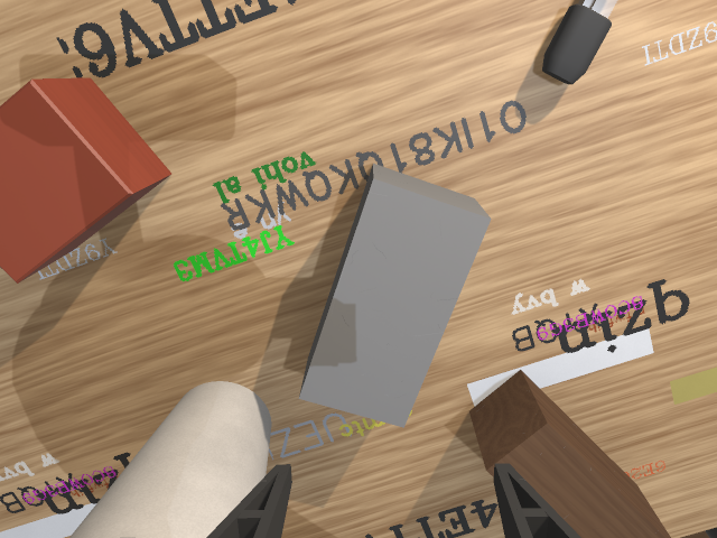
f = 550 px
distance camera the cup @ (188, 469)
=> Around 8.3 inches.
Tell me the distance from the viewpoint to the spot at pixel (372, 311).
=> Around 8.9 inches.
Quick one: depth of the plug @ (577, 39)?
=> Around 8.3 inches.
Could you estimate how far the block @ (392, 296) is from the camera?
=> Around 8.8 inches.
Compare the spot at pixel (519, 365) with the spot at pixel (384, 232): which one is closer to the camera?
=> The spot at pixel (384, 232).
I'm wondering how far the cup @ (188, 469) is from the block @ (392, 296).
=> Around 4.0 inches.
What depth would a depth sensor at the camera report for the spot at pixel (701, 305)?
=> Around 10.3 inches.
